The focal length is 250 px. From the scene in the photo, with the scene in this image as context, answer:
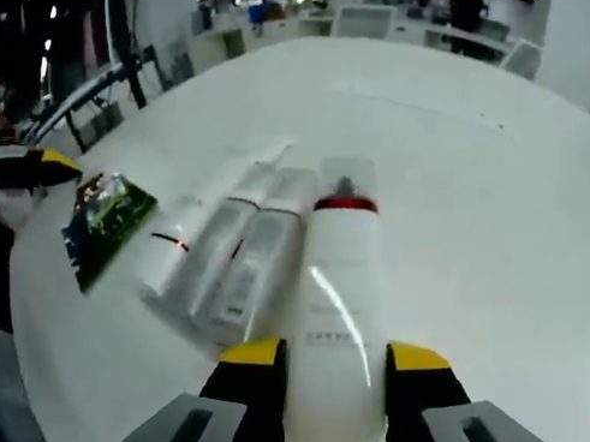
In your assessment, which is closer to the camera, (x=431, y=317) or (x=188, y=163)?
(x=431, y=317)

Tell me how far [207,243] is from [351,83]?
0.357 meters

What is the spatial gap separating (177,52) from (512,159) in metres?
4.124

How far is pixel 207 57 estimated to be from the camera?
113.62 inches

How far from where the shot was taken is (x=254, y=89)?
1.327ft

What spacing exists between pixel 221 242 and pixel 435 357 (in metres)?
0.124

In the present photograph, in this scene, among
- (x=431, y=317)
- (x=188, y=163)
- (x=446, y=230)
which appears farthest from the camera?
(x=188, y=163)

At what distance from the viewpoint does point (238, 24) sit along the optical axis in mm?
2292

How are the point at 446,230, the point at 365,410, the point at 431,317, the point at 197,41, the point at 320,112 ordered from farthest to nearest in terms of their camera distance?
the point at 197,41
the point at 320,112
the point at 446,230
the point at 431,317
the point at 365,410

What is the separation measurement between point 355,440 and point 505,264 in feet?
0.497

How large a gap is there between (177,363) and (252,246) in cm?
8.9

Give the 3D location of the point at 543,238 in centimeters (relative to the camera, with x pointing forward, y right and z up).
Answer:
(13.3, 20.1, -1.4)

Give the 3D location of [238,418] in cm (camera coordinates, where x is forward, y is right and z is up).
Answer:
(5.2, -1.8, -5.2)

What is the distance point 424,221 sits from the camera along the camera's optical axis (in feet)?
0.547

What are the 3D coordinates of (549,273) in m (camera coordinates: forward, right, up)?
(0.114, 0.186, -0.039)

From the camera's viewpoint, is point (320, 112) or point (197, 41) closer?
point (320, 112)

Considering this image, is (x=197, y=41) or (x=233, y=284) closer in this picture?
(x=233, y=284)

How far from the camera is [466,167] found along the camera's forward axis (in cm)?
19.9

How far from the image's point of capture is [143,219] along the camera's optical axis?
21.5cm

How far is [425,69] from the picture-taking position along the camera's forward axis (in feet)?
1.409

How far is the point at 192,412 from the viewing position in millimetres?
52

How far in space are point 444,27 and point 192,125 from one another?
8.645 feet

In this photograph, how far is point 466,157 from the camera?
210 millimetres
